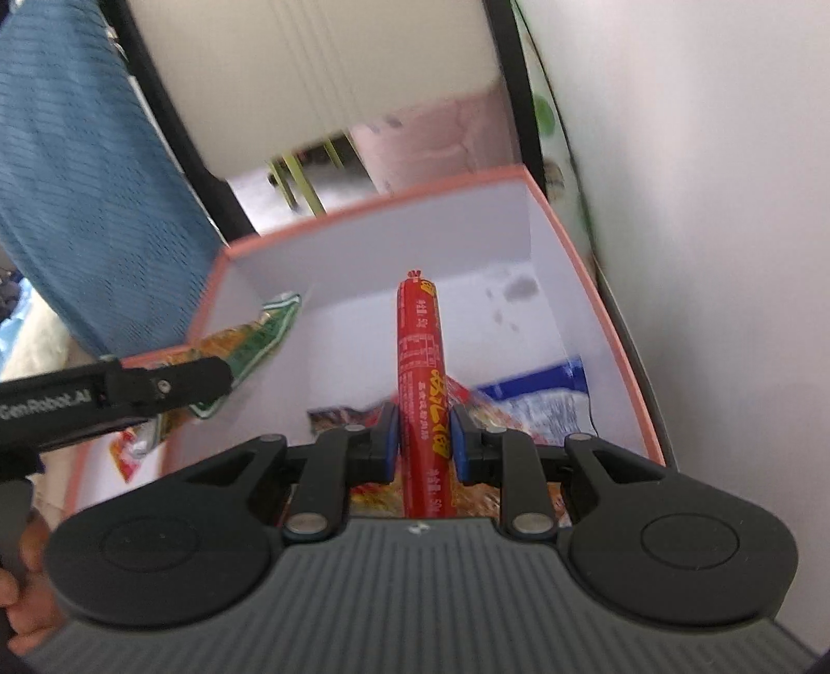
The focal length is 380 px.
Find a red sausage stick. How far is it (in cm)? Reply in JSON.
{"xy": [420, 353], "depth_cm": 14.0}
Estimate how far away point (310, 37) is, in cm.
23.3
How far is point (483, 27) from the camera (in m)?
0.243
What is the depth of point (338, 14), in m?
0.221
